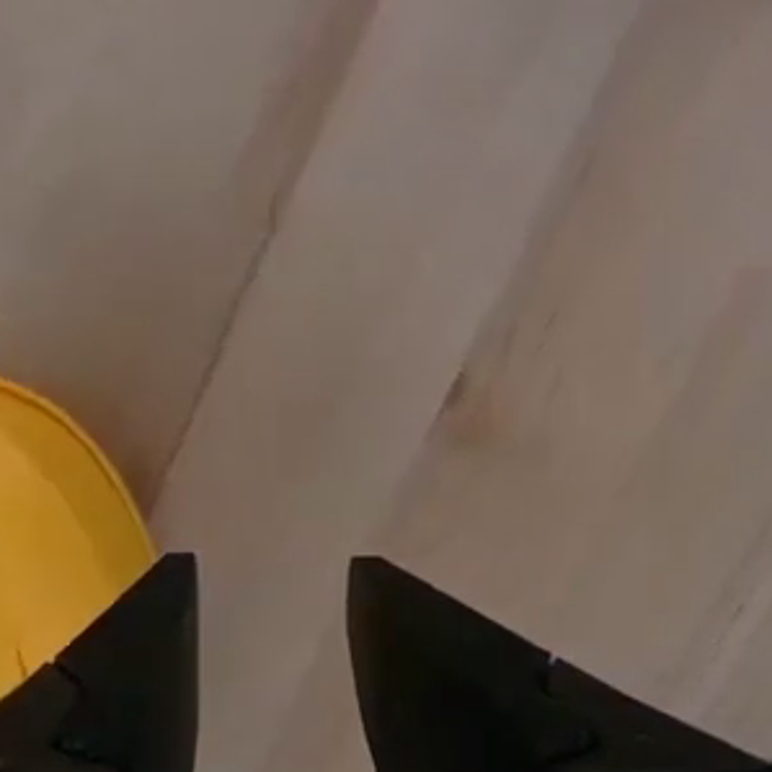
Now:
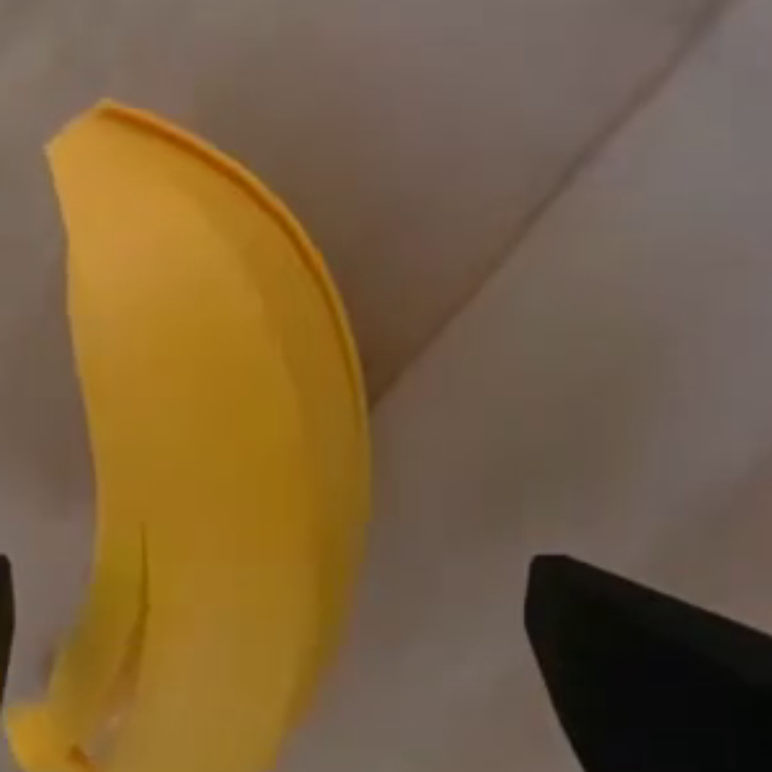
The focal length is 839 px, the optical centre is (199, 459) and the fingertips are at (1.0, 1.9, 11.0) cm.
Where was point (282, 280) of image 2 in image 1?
[65, 463]
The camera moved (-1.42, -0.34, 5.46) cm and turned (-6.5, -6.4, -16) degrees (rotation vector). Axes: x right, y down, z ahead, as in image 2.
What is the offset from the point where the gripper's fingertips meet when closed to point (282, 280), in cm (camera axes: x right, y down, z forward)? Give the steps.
Match in image 1: (65, 463)
Lens distortion: small
Corrected for the turn = (65, 463) rotated by (6.5, 6.4, 16) degrees = (175, 345)
Shift in x = 175 - 282 = -107 px
Pixels from centre = 175 - 199 = -24 px
Depth = (focal length * move right - pixels from centre * move ahead) / shift = (839 * (-1.42) - (-24) * 5.46) / (-107) = (-1191.38 - (-131.04)) / (-107) = -1060.34 / (-107) = 9.9 cm
Right of the camera = (x - centre x) * depth / focal length = (282 - 199) * 9.9 / 839 = 1.0 cm
Down from the camera = (y - centre y) * depth / focal length = (280 - 459) * 9.9 / 839 = -2.1 cm
Offset = (right, down, depth) - fingertips = (1.0, -2.1, 9.9) - (1.0, 1.9, 11.0) = (0.0, -4.0, -1.1) cm
Between the fingers? no
